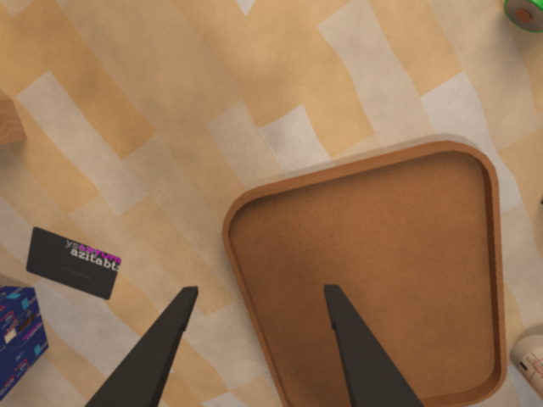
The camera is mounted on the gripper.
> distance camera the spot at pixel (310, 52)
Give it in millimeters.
248 millimeters
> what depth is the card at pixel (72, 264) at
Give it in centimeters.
32.1 centimeters
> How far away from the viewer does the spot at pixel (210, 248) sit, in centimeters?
31.0 centimeters
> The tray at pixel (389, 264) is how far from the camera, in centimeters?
30.6 centimeters
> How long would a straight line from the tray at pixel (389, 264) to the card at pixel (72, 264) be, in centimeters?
30.6 centimeters
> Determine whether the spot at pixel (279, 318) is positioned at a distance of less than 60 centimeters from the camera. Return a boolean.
true
